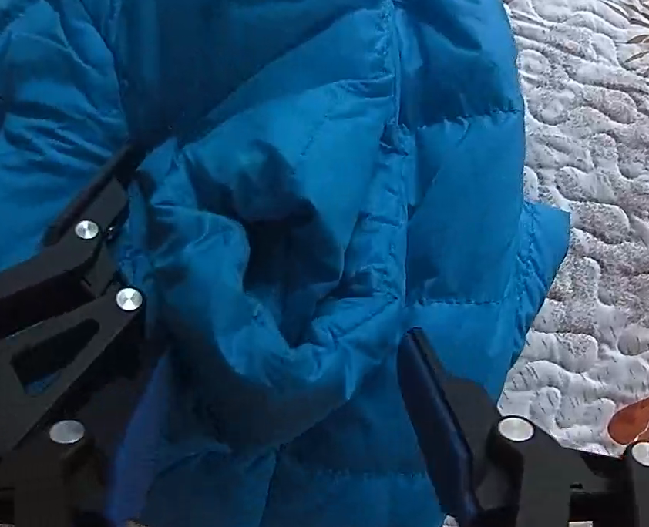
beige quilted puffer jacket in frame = Nope
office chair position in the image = No office chair visible
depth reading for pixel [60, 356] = 11 cm
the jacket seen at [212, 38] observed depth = 14 cm
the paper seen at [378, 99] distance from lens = Paper not found
